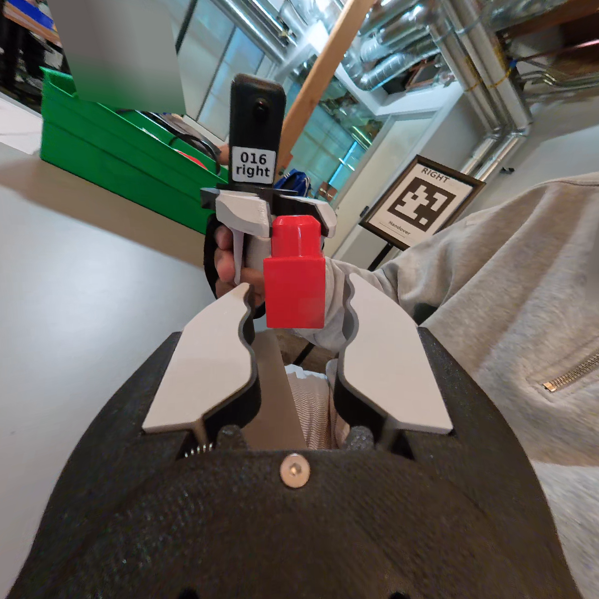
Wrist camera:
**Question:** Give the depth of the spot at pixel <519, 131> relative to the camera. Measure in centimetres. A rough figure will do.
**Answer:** 241

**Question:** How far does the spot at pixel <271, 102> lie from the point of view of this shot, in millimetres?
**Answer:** 208

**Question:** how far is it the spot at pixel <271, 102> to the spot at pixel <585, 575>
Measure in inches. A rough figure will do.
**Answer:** 15

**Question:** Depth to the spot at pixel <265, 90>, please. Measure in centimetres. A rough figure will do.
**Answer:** 20

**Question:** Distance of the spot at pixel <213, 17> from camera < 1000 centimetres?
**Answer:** yes

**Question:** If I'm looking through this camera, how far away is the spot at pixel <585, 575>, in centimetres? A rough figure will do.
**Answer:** 15

